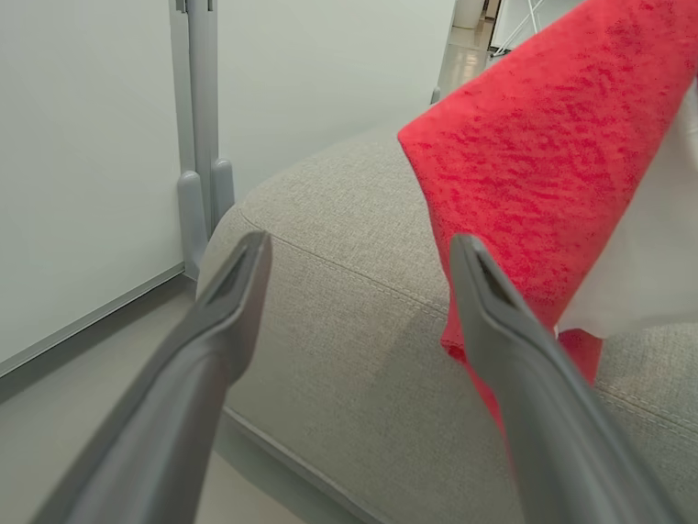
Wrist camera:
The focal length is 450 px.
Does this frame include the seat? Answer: Yep.
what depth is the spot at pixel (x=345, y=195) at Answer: Around 16.6 inches.
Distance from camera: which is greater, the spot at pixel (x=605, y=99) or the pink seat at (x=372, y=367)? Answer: Not found.
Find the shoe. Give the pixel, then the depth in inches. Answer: Not found.
